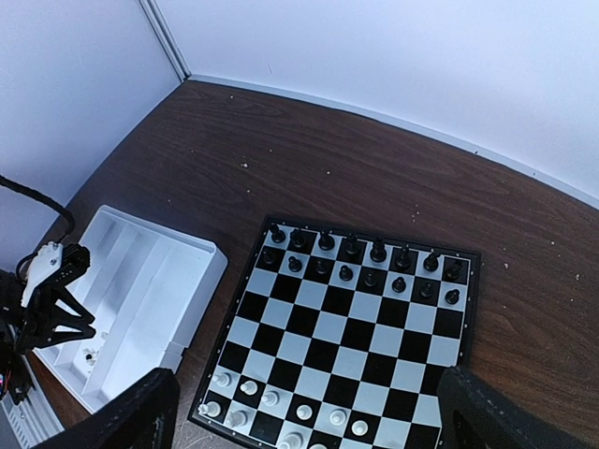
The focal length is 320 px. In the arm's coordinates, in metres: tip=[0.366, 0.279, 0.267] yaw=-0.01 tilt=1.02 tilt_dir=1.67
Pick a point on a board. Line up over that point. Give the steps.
Board: pixel (352, 346)
Where the gripper would land: (352, 403)
Offset right in the image ≈ 0.002 m
Offset up in the image ≈ 0.061 m
Image right, in the arm's axes = (cos(yaw), sin(yaw)) = (cos(-0.01), sin(-0.01)) = (1.000, -0.010)
Image up, in the arm's axes = (-sin(yaw), cos(yaw)) = (0.010, 1.000)
Move = offset right · image right + offset up · image up = 0.002 · (1.000, -0.010) + 0.061 · (0.010, 1.000) = (0.003, 0.061) m
New position = tip + move = (0.366, 0.279) + (0.003, 0.061) = (0.369, 0.340) m
Length of the move = √(0.003² + 0.061²) = 0.061 m
Already lined up (within 0.02 m)? 0.061 ≥ 0.02, so no
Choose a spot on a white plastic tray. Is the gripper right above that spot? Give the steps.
White plastic tray: pixel (148, 284)
Where the gripper would land: (352, 403)
Offset right in the image ≈ -0.277 m
Offset up in the image ≈ 0.152 m
Image right, in the arm's axes = (cos(yaw), sin(yaw)) = (cos(-0.01), sin(-0.01)) = (1.000, -0.010)
Image up, in the arm's axes = (-sin(yaw), cos(yaw)) = (0.010, 1.000)
Move = offset right · image right + offset up · image up = -0.277 · (1.000, -0.010) + 0.152 · (0.010, 1.000) = (-0.275, 0.155) m
New position = tip + move = (0.366, 0.279) + (-0.275, 0.155) = (0.091, 0.434) m
Length of the move = √((-0.275)² + 0.155²) = 0.316 m
Lined up (within 0.02 m)? 0.316 ≥ 0.02, so no
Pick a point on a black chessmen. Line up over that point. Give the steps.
Black chessmen: pixel (277, 236)
Where the gripper would land: (352, 403)
Offset right in the image ≈ -0.079 m
Offset up in the image ≈ 0.202 m
Image right, in the arm's axes = (cos(yaw), sin(yaw)) = (cos(-0.01), sin(-0.01)) = (1.000, -0.010)
Image up, in the arm's axes = (-sin(yaw), cos(yaw)) = (0.010, 1.000)
Move = offset right · image right + offset up · image up = -0.079 · (1.000, -0.010) + 0.202 · (0.010, 1.000) = (-0.077, 0.203) m
New position = tip + move = (0.366, 0.279) + (-0.077, 0.203) = (0.289, 0.482) m
Length of the move = √((-0.077)² + 0.203²) = 0.217 m
Already lined up (within 0.02 m)? 0.217 ≥ 0.02, so no
